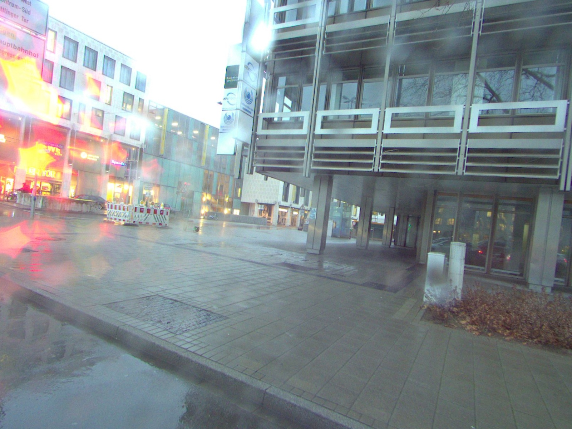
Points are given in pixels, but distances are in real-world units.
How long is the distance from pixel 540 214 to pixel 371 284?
20.4ft

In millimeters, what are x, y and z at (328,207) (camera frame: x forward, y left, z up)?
(14473, -1736, 273)

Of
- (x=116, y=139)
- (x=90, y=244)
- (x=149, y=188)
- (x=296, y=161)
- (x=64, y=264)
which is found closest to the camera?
(x=64, y=264)

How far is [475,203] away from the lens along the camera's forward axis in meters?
16.8

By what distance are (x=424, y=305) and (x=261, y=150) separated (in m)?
9.24

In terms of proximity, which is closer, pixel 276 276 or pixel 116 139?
pixel 276 276

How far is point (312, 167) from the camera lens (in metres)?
12.9

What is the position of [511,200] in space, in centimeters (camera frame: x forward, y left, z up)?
(1382, -862, 52)

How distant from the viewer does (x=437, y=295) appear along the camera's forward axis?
24.4 ft

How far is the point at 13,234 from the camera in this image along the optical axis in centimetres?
1029

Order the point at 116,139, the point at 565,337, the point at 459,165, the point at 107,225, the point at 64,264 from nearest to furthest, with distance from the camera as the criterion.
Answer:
the point at 565,337
the point at 64,264
the point at 459,165
the point at 107,225
the point at 116,139

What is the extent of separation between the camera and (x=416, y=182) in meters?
13.1

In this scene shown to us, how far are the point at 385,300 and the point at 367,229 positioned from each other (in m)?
13.9

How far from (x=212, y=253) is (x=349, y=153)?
5.63 metres

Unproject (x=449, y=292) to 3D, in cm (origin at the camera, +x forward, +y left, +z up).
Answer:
(650, -297, -137)

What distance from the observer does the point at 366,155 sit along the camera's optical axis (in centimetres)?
1309

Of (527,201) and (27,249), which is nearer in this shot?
(27,249)

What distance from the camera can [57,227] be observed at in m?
13.4

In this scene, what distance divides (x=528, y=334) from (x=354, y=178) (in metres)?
8.96

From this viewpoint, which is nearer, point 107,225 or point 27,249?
point 27,249

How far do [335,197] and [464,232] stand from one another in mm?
10503

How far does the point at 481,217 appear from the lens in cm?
1421

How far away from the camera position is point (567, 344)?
5.28 metres
